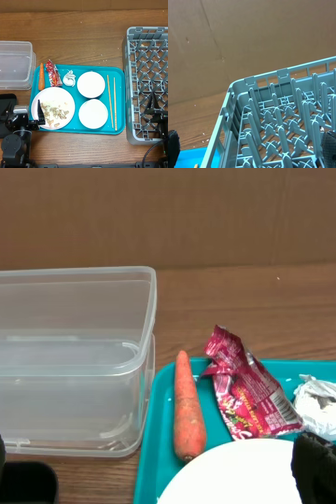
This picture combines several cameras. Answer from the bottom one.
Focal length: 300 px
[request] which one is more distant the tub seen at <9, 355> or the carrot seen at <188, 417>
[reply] tub
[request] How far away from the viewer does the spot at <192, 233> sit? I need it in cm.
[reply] 57.9
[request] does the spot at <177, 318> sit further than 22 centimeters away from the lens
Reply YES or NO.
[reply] YES
